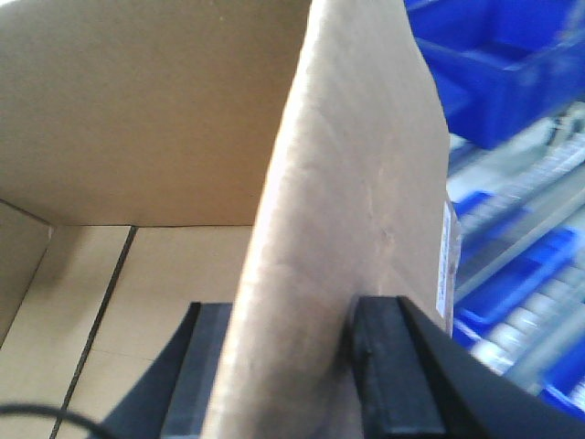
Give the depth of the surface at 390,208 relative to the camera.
Roughly 13.9 cm from the viewpoint.
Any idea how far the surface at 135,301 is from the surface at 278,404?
It comes to 33.3 cm.
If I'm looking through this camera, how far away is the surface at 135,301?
Looks like 38.5 cm.
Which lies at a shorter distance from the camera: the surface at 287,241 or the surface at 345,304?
the surface at 287,241
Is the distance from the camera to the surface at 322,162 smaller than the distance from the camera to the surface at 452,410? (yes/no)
No.
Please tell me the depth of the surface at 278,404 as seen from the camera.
8.2 cm from the camera.
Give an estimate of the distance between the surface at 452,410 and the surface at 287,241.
It comes to 3.7 cm.
